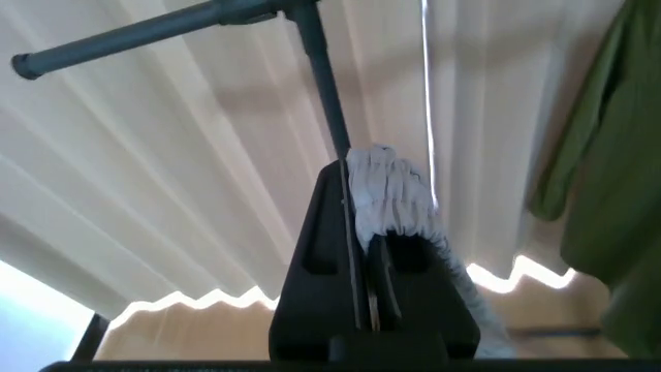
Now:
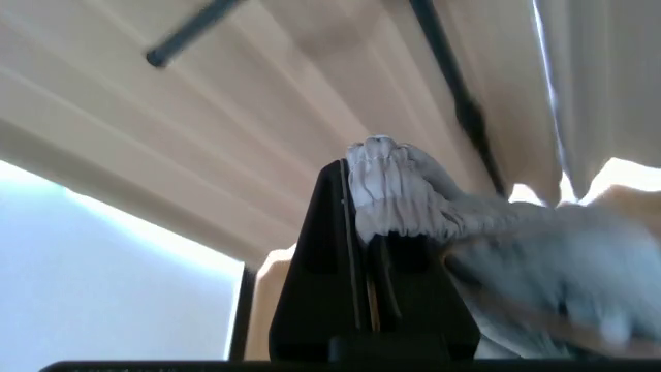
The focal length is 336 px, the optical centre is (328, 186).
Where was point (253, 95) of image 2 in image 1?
[155, 129]
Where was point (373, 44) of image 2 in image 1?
[290, 115]
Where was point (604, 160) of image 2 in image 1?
[468, 262]
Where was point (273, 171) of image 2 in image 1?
[159, 211]
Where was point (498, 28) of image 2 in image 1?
[401, 133]
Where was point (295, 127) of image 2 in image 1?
[195, 172]
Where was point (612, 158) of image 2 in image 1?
[472, 263]
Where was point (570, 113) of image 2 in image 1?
[448, 217]
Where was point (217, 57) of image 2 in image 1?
[123, 80]
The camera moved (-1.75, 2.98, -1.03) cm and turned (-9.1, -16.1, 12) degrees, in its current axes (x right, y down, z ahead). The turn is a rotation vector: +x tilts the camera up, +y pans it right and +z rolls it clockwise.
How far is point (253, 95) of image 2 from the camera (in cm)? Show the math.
In image 1: (155, 129)
Lens distortion: small
Without the rotation = (155, 129) rotated by (9.1, 16.1, -12) degrees = (246, 107)
Shift in y = 107 - 95 = 12 px
Pixels from centre = 107 - 186 = -79 px
Depth = (focal length * move down - pixels from centre * move ahead) / shift = (336 * 2.98 - (-79) * (-1.03)) / 12 = (1001.28 - 81.37) / 12 = 919.91 / 12 = 76.7 cm
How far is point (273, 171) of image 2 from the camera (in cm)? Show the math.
In image 1: (159, 211)
Lens distortion: small
Without the rotation = (159, 211) rotated by (9.1, 16.1, -12) degrees = (268, 180)
Shift in y = 180 - 171 = 9 px, too small to triangulate
Depth ~ 99.8 cm
